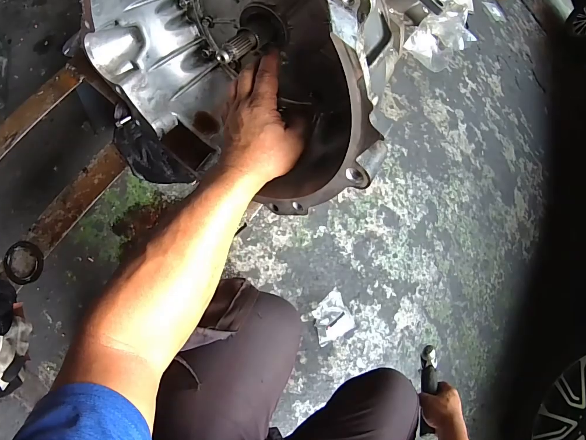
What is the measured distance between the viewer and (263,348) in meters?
0.403

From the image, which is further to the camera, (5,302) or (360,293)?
(360,293)

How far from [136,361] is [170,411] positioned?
0.139 m

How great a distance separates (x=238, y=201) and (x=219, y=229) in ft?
0.127

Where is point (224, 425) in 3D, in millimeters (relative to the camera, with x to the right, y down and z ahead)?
(-69, 237, 361)

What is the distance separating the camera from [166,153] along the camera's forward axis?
0.475 metres

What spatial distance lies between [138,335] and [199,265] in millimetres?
86

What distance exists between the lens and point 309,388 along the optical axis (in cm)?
78.5

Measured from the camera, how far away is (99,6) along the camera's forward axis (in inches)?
11.99

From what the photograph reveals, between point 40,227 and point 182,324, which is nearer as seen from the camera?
point 182,324

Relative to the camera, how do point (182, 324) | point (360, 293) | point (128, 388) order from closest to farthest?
point (128, 388) → point (182, 324) → point (360, 293)

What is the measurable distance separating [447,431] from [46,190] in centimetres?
92.3

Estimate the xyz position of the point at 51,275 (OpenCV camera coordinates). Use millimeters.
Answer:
(-502, 115, 625)

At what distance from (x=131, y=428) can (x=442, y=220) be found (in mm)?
1010

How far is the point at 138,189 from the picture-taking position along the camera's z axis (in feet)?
2.388

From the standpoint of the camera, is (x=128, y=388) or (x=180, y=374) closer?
(x=128, y=388)

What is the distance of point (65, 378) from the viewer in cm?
21.3

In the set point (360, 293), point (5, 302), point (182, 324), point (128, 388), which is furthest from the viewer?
point (360, 293)

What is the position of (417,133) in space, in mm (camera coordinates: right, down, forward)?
(398, -266, 1061)

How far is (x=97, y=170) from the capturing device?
1.442 feet

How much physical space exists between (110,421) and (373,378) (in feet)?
1.501

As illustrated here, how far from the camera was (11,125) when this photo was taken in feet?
1.314

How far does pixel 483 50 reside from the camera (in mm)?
1394
